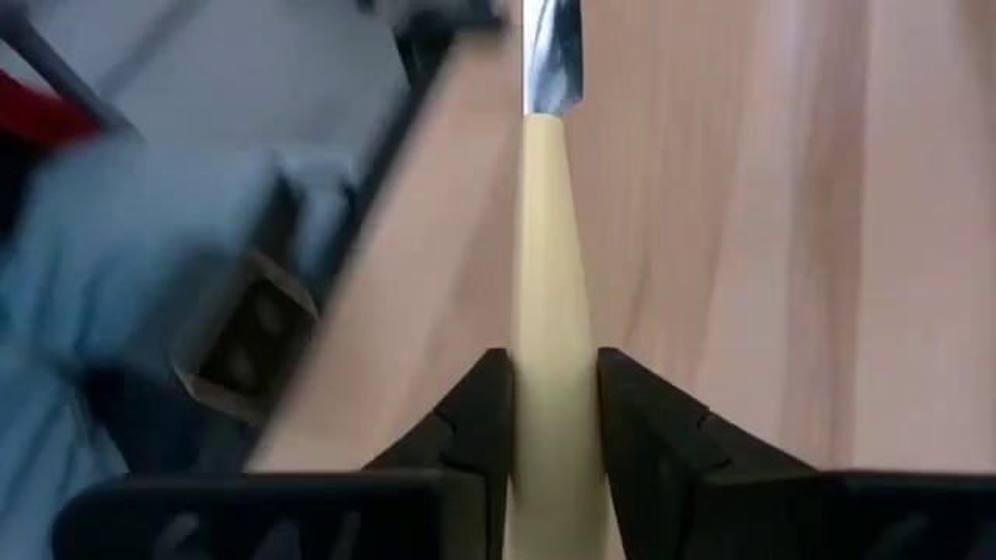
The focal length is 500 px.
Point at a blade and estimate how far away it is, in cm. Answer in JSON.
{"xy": [548, 45], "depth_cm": 13.1}
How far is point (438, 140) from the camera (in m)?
0.231
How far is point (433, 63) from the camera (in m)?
0.254
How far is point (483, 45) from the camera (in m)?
0.254
